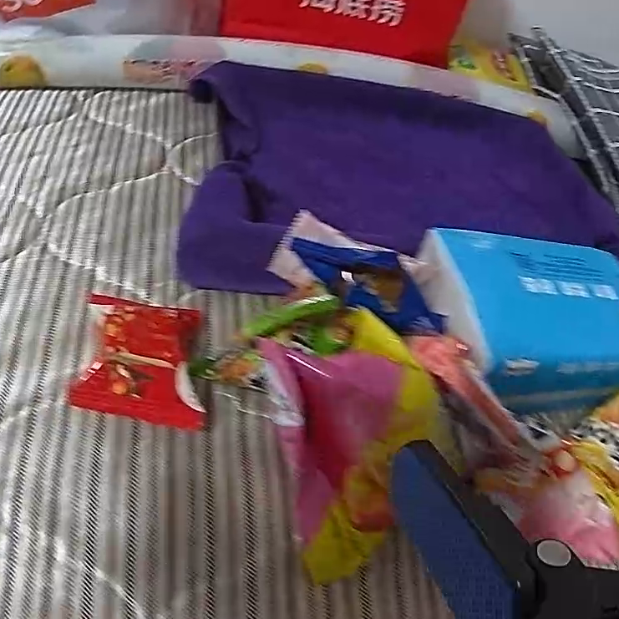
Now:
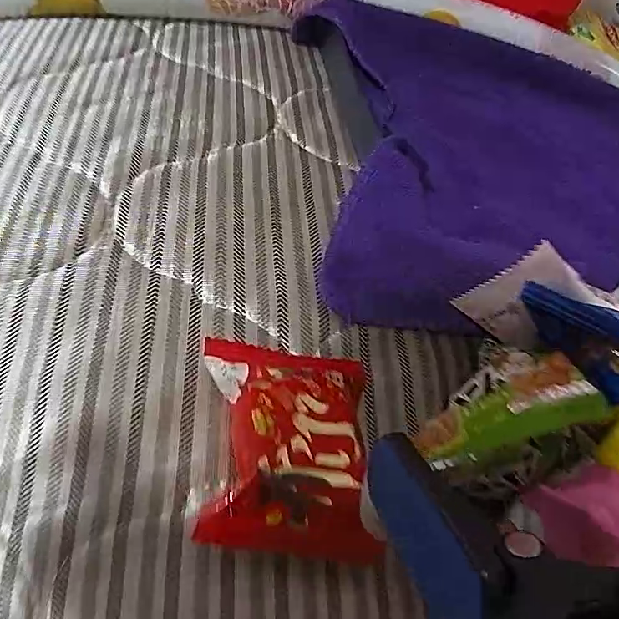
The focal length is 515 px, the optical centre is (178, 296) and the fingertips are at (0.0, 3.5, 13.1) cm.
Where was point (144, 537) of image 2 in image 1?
[46, 415]
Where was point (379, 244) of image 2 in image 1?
[211, 233]
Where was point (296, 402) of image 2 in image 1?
[138, 322]
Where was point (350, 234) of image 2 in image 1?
[191, 228]
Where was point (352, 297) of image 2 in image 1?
[194, 269]
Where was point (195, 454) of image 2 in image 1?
[83, 364]
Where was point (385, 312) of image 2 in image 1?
[222, 279]
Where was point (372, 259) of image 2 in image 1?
[207, 243]
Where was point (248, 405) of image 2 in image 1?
[107, 323]
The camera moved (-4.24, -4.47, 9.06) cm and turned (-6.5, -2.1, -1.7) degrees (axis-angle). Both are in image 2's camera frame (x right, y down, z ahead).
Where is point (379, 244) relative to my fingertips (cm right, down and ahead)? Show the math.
Match in image 1: (211, 233)
Lens distortion: too large to triangulate
Estimated depth ≈ 16.6 cm
Right of the camera ≈ 6.9 cm
Down from the camera ≈ -1.8 cm
From the fingertips = (right, down, depth) - fingertips = (6.9, -1.8, 16.6) - (0.0, 3.5, 13.1) = (6.9, -5.3, 3.5) cm
Would the fingertips close on that exact spot? no
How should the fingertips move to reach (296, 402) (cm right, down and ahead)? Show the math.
Match in image 1: (138, 322)
Lens distortion: small
With the camera's turn undone = (138, 322) rotated by (6.5, 2.1, 1.7) degrees = (157, 263)
Shift in x = 157 - 296 = -139 px
Pixels from centre = 157 - 178 = -21 px
Depth = (focal length × move right - pixels from centre × move ahead) / shift = (515 × (-4.24) - (-21) × 9.06) / (-139) = (-2183.6 - (-190.26)) / (-139) = -1993.34 / (-139) = 14.3 cm
Right of the camera = (x - centre x) × depth / focal length = (296 - 178) × 14.3 / 515 = 3.3 cm
Down from the camera = (y - centre y) × depth / focal length = (402 - 296) × 14.3 / 515 = 2.9 cm
From the fingertips = (right, down, depth) - fingertips = (3.3, 2.9, 14.3) - (0.0, 3.5, 13.1) = (3.3, -0.6, 1.2) cm
Would the fingertips close on that exact spot? maybe
